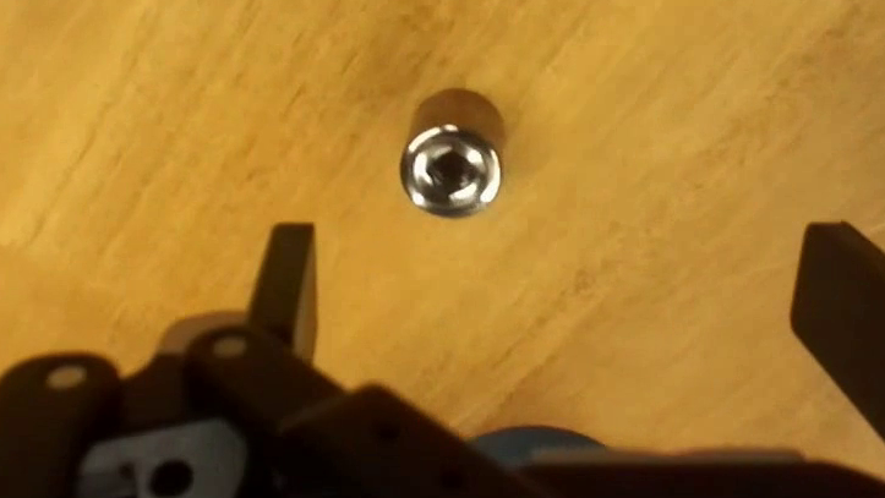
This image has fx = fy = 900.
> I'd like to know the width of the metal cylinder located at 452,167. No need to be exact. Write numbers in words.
Twenty-four millimetres.
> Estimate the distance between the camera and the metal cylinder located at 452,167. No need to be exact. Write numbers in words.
Two hundred thirty millimetres.
